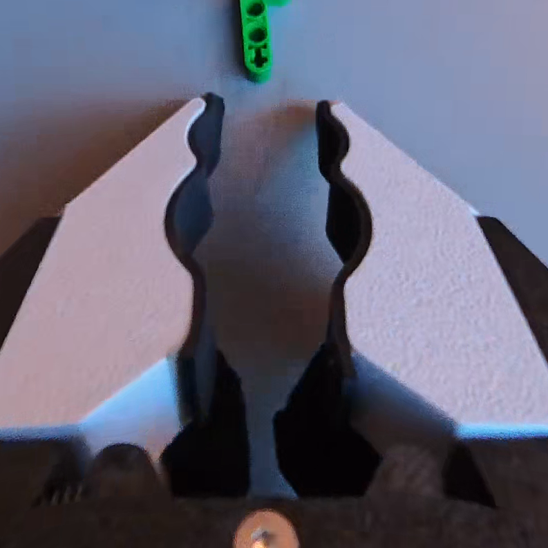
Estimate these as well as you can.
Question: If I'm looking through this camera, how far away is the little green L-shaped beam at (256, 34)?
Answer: Depth: 14.7 cm.

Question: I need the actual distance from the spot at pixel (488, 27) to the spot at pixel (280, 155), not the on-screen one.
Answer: Looks like 7.4 cm.

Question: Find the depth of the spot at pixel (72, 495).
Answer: Around 7.0 cm.

